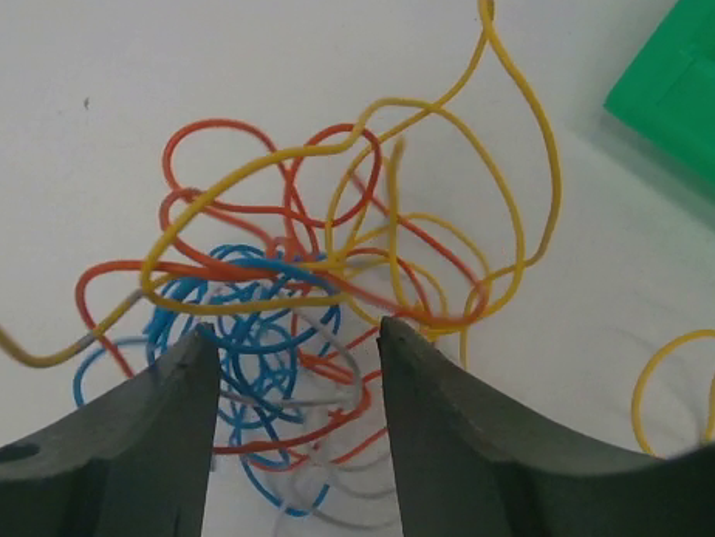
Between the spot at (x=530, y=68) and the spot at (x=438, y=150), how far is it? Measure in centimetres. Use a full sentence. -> The estimated distance from the spot at (x=530, y=68) to the spot at (x=438, y=150) is 5.3 centimetres.
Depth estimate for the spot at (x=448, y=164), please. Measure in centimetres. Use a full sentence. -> The spot at (x=448, y=164) is at a depth of 24.1 centimetres.
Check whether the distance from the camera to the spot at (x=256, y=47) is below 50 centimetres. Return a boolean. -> true
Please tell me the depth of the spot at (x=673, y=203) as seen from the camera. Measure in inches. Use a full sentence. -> The distance between the lens and the spot at (x=673, y=203) is 8.9 inches.
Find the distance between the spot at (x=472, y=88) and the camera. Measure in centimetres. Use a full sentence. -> The spot at (x=472, y=88) sits 25.3 centimetres from the camera.
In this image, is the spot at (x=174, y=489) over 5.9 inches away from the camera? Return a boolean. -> false
